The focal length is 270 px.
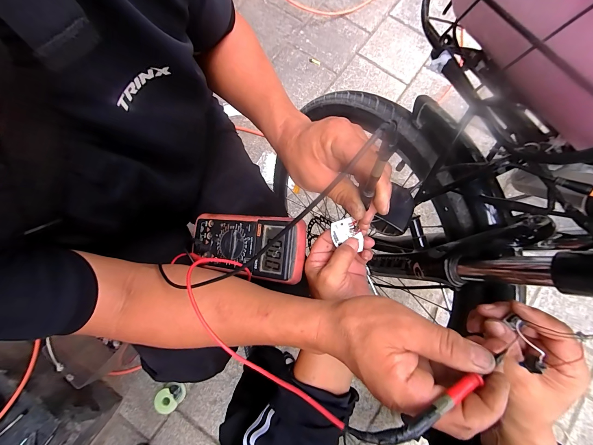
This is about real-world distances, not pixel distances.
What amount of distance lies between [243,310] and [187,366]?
0.528 feet

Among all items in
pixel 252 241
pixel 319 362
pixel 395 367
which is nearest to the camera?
pixel 395 367

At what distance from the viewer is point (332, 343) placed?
0.242 metres

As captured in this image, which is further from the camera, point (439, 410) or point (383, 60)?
point (383, 60)

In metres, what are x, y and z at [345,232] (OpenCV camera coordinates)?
(0.061, 0.013, 0.331)

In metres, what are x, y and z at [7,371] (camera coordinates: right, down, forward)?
(-0.689, 0.355, 0.634)

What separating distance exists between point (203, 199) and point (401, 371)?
1.242 feet

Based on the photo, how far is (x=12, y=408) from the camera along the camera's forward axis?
0.596 metres

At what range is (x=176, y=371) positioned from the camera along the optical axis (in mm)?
356

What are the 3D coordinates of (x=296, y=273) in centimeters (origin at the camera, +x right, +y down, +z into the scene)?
(0.0, 6.7, 34.7)

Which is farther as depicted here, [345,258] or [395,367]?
[345,258]

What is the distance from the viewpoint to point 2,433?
22.82 inches

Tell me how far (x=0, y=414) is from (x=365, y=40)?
1.583 metres

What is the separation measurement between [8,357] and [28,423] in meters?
0.166

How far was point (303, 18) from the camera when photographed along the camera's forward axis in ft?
3.549

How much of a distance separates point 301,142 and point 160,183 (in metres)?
0.170

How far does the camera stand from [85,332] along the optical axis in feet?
0.880

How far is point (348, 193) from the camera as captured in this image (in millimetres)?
268

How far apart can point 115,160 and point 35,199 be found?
63mm

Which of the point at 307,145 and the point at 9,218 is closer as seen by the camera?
the point at 9,218

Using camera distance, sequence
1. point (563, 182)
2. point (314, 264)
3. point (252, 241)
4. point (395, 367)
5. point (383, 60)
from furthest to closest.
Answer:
point (383, 60) → point (252, 241) → point (314, 264) → point (563, 182) → point (395, 367)

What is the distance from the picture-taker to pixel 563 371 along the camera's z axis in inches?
9.15

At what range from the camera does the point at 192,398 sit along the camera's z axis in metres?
0.777
